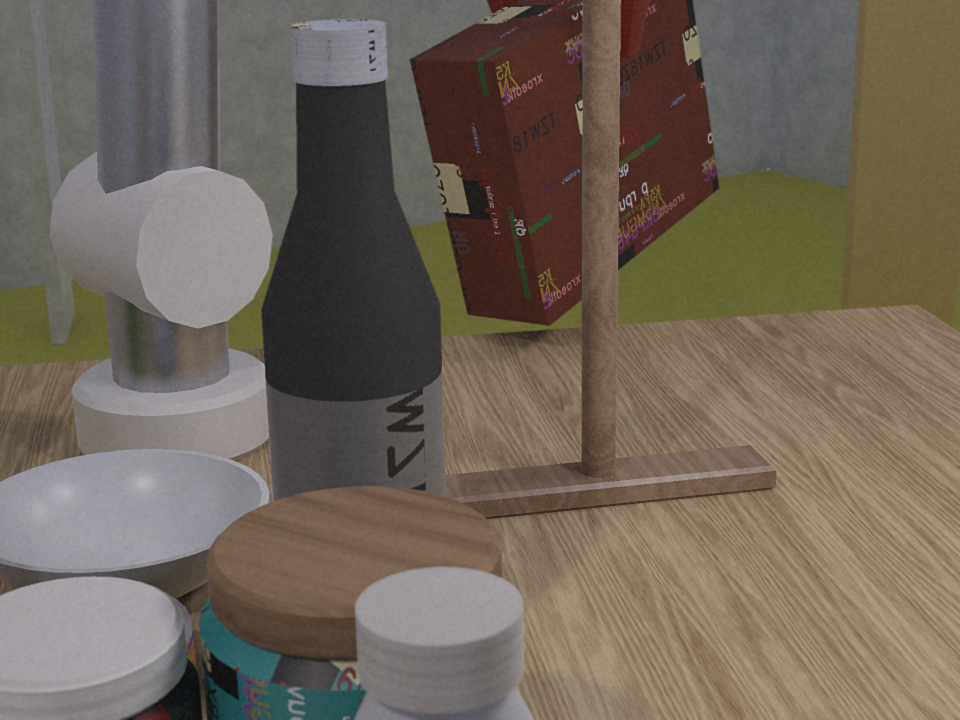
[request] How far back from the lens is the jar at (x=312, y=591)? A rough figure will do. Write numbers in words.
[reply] three hundred eighty-seven millimetres
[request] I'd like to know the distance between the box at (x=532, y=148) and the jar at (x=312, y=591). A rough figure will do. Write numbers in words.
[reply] five hundred nine millimetres
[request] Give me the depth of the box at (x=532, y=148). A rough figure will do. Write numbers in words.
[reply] eight hundred sixty millimetres
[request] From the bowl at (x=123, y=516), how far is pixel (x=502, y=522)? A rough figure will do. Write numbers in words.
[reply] one hundred sixty-five millimetres
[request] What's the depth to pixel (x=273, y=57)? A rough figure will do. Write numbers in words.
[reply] four thousand one hundred eighty-four millimetres
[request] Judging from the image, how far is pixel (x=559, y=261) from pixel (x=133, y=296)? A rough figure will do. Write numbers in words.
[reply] two hundred sixty-six millimetres
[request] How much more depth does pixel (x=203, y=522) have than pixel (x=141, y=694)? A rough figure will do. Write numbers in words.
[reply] two hundred eighty-seven millimetres
